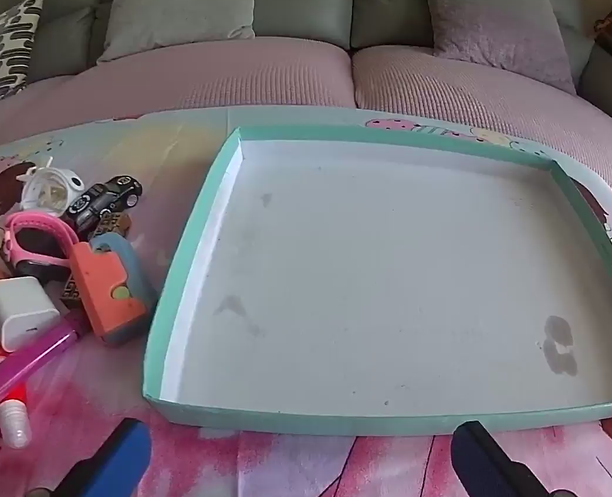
Which is closest to the camera between the spot at x=97, y=279 and the spot at x=311, y=163?

the spot at x=97, y=279

Who is nearer to the camera, the spot at x=279, y=292 or the spot at x=485, y=126?

the spot at x=279, y=292

Which is the far one, the spot at x=473, y=145 or the spot at x=433, y=352?

the spot at x=473, y=145

How far does the spot at x=131, y=164 lie from the point of view of this shot? A rough figure will do.

32 centimeters

I need the actual distance from the spot at x=131, y=164 to the spot at x=97, y=279, not the on-screen one. A rough figure will do.

18 centimeters

